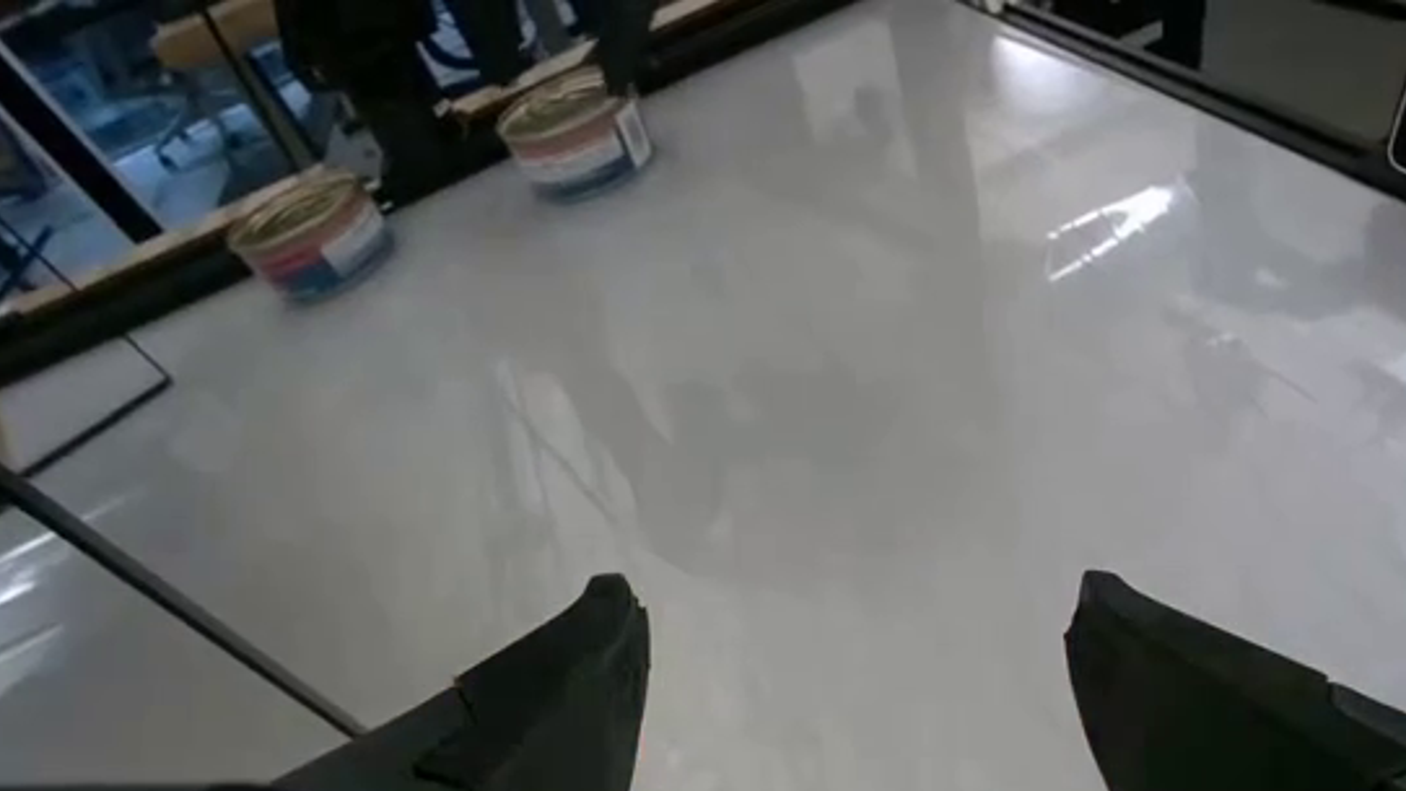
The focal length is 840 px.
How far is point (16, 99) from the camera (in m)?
2.810
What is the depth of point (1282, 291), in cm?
28.1
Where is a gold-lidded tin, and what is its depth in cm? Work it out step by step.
Location: (571, 128)
Opposite edges: (521, 162), (637, 104)
Size in the image = sqrt((637 - 521)^2 + (162 - 104)^2) = 130 px
True size: about 7.4 cm
Distance from the camera = focal length * true size / size in the image = 840 * 7.4 / 130 = 47.8 cm
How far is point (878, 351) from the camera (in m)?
0.321
